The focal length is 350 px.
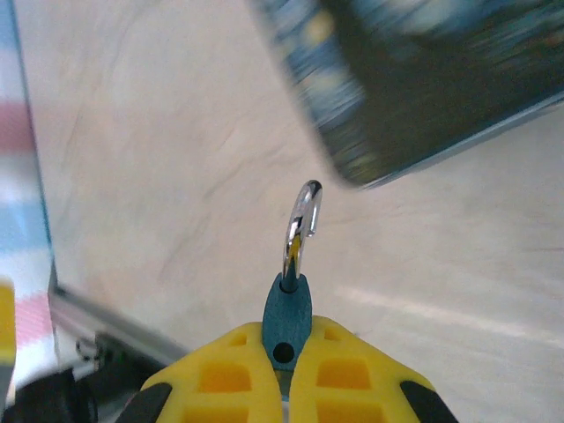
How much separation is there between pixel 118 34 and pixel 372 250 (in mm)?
347

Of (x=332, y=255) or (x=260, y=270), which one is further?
(x=260, y=270)

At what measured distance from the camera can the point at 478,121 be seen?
0.368 feet

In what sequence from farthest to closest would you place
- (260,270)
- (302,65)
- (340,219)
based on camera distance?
(260,270), (340,219), (302,65)

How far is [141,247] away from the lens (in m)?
0.406

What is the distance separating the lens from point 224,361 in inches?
2.81

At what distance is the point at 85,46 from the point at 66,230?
0.284m

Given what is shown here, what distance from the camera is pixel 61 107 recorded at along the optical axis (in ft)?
1.603

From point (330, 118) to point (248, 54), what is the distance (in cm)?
14.7

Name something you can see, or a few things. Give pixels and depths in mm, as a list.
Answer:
- padlock [287,315]: 83 mm

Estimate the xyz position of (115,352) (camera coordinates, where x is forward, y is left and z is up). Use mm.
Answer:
(471, 223, -193)

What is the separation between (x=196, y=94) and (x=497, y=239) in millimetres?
254

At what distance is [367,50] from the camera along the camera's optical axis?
0.429 feet

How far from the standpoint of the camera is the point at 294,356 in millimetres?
73

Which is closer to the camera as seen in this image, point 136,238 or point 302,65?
point 302,65

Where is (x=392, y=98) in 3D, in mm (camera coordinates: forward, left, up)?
(128, -43, 43)

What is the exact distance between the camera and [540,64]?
0.100 metres

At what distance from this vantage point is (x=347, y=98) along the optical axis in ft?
0.458
